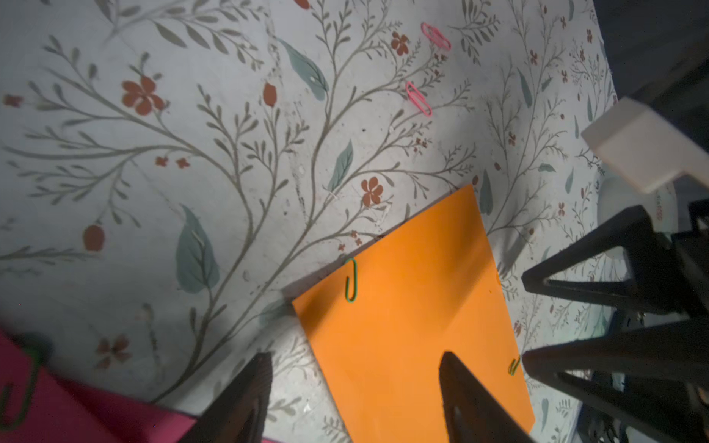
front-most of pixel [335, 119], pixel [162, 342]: pixel [162, 342]
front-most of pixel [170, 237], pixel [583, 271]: pixel [170, 237]
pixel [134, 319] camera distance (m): 0.093
